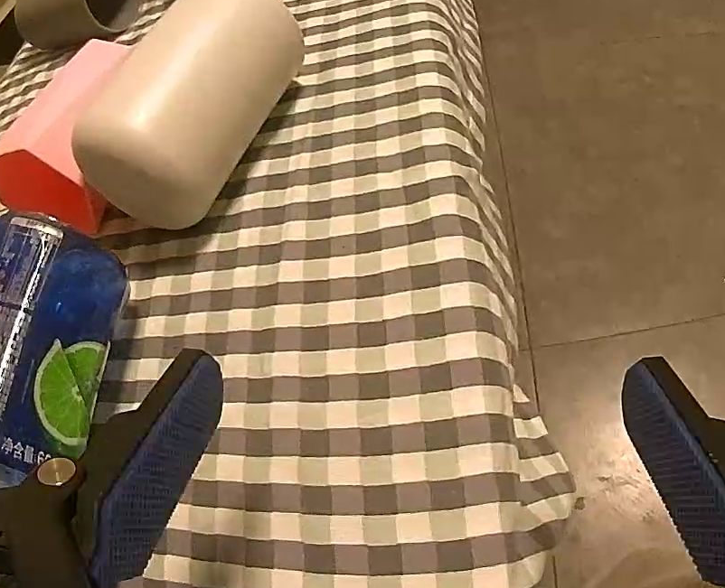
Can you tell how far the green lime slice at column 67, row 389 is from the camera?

~0.169 m

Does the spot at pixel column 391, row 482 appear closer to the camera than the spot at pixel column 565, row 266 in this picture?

yes

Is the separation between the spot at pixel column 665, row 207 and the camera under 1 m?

yes

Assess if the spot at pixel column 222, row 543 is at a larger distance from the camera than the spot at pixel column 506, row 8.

no

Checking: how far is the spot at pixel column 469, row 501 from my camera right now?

~0.153 m

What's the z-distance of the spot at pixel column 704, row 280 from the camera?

~0.657 m

